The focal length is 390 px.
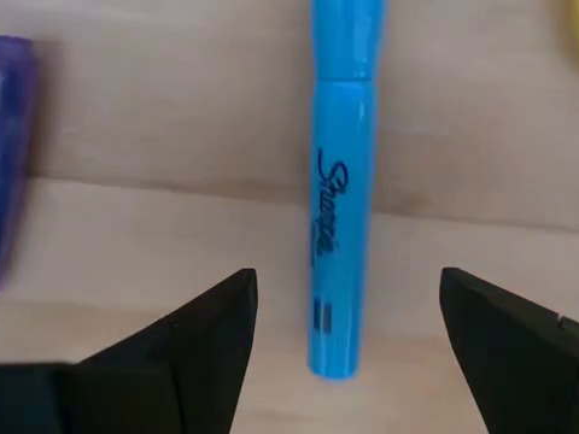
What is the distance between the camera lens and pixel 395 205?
120 mm

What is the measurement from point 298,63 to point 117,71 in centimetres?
4.8

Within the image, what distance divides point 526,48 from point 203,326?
10.4cm

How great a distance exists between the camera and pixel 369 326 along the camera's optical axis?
0.140 m

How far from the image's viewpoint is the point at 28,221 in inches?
5.07

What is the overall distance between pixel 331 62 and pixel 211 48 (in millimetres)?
33

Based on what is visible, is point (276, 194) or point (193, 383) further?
point (276, 194)

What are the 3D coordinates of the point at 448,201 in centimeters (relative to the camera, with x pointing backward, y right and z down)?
(-11.8, 4.9, -0.5)

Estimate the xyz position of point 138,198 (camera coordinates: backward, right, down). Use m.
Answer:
(-0.123, -0.046, -0.006)

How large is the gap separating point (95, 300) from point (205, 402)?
8.8cm

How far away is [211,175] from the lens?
0.389 ft

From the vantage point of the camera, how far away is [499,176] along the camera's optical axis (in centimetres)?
11.4

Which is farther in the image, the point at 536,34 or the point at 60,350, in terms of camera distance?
the point at 60,350

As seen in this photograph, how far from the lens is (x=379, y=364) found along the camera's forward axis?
0.149 meters

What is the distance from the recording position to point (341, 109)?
0.310 ft

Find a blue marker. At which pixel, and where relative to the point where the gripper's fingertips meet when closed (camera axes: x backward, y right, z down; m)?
(338,181), offset (0.008, -0.005, -0.029)

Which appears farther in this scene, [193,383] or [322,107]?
[322,107]

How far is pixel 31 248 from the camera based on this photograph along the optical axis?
133 mm
